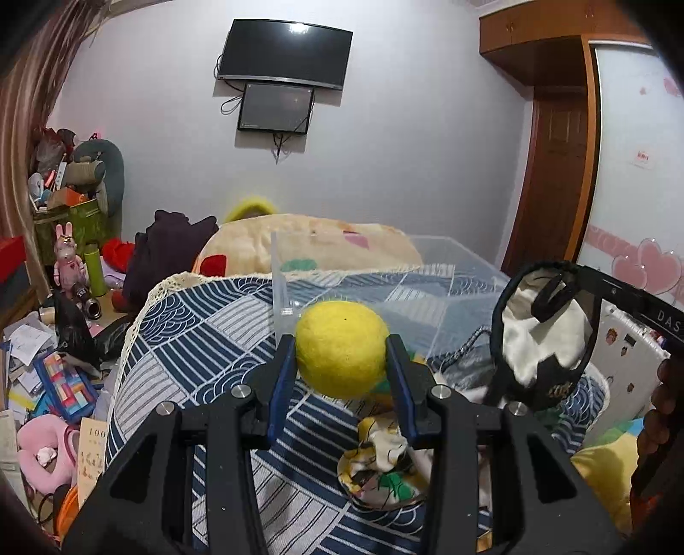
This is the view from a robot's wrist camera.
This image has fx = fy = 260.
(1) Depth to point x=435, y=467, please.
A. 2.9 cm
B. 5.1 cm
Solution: B.
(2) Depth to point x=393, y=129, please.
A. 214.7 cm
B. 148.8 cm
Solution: B.
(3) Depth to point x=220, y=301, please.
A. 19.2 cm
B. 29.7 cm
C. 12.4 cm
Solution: B.
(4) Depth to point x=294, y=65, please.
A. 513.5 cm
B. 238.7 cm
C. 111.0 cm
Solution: C.
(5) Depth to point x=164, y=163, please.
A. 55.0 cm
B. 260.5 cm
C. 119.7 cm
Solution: C.
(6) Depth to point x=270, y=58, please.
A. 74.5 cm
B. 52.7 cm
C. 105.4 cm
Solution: C.
